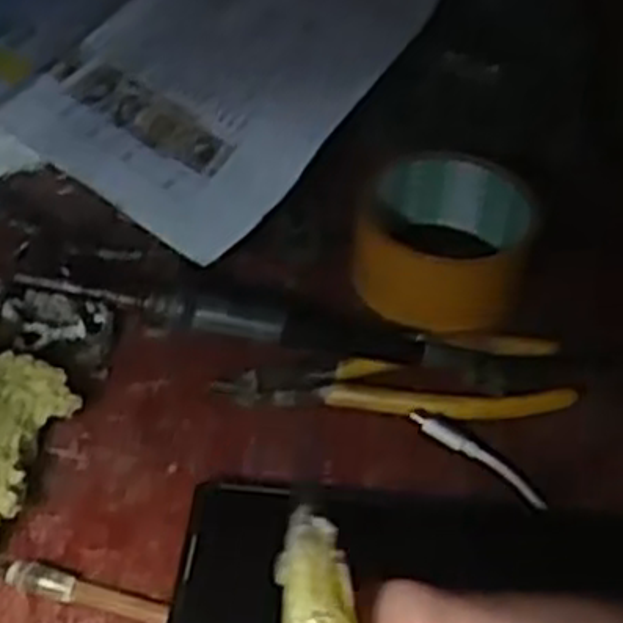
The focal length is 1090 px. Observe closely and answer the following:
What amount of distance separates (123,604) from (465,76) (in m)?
0.335

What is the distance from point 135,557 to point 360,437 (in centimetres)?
10.6

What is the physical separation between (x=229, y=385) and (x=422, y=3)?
20.4 cm

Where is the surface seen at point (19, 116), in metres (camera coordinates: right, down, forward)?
(-0.142, -0.094, 0.545)

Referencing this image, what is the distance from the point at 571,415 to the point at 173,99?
0.243 meters

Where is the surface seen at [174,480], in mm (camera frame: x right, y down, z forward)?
(-53, 66, 425)

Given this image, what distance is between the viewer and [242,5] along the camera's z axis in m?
0.574

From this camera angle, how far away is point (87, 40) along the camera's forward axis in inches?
22.44

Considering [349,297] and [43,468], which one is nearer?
[43,468]

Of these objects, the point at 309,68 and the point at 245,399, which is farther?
the point at 309,68

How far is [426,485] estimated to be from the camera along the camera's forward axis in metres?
0.431

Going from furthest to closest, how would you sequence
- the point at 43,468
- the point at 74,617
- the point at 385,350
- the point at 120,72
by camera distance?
the point at 120,72
the point at 385,350
the point at 43,468
the point at 74,617

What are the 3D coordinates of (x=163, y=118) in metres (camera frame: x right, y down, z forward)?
(-0.070, -0.092, 0.530)

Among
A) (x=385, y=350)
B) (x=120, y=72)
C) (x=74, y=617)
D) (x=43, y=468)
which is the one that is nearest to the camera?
(x=74, y=617)

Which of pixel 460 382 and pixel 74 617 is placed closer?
pixel 74 617

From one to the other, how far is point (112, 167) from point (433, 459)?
20.8cm

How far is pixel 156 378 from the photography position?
0.478 meters

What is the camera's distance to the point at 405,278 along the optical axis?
1.639 feet

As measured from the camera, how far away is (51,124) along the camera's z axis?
1.756ft

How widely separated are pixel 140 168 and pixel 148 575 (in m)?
0.205

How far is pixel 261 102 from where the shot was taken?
20.42 inches

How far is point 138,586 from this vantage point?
1.284 feet

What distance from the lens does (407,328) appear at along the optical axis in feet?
1.644
